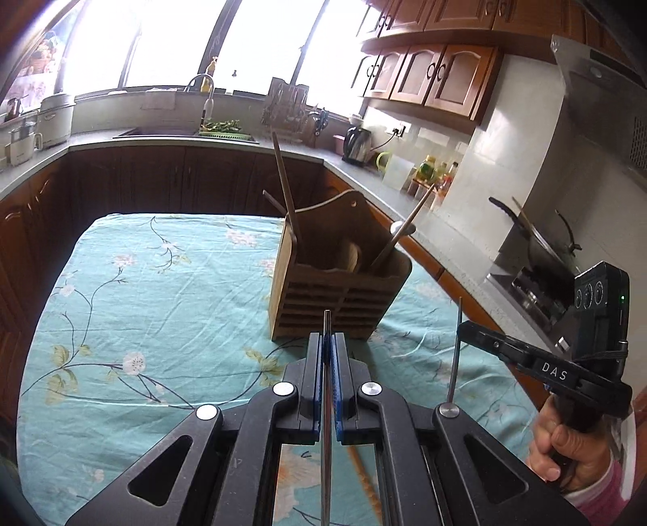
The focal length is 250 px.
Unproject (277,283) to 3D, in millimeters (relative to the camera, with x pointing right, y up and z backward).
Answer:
(-57, -6, -303)

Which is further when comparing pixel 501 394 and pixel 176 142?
pixel 176 142

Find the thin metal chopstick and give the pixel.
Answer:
(325,424)

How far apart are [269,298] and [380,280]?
172mm

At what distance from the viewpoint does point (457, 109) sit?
91.8cm

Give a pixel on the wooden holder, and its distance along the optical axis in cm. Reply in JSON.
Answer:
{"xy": [335, 283], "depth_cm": 28.8}

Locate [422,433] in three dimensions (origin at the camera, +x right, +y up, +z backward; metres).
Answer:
(0.029, -0.046, -0.063)

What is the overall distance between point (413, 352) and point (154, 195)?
128.4 cm

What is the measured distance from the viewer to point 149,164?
3.021 ft

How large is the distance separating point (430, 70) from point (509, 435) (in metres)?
1.631

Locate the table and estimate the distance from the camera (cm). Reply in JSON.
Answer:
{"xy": [170, 291], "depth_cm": 32.1}

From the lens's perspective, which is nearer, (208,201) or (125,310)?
(125,310)

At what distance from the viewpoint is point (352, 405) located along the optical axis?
7.4 cm

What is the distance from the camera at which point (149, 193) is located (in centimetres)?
100.2

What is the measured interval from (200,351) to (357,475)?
0.226 m

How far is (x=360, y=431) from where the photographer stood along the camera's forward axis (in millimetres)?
65

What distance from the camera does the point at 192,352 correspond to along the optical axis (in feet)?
0.884

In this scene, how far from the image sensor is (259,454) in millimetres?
51

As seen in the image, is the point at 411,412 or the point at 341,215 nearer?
the point at 411,412

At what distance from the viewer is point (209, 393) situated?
244mm
